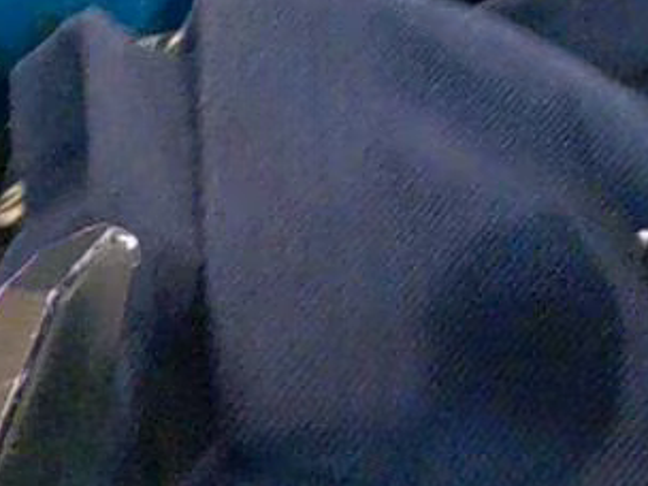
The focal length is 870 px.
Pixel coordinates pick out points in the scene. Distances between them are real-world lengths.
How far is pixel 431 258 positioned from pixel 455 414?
2.1cm

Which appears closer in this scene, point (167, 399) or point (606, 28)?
point (167, 399)

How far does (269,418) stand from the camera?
116 mm

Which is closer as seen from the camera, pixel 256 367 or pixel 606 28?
pixel 256 367

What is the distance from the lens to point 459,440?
12.0 centimetres

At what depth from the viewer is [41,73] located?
0.475 ft

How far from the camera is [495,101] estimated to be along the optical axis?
0.127m

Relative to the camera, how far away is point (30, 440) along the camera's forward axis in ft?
0.258

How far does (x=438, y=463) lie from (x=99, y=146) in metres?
0.066

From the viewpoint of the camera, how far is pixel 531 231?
0.392ft

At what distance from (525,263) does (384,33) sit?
4.2 centimetres

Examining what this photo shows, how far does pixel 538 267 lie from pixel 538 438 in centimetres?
2.3

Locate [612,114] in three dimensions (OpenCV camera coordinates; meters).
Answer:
(0.043, -0.019, 0.126)

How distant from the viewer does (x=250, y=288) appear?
11.9 centimetres

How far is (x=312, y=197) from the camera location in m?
0.123

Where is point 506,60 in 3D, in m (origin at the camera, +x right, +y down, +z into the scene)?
(0.028, -0.028, 0.129)

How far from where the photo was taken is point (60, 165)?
0.462ft

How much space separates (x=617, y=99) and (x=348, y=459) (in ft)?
0.214

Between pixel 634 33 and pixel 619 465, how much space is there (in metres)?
0.081

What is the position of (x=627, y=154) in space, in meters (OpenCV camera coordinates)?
(0.044, -0.013, 0.123)
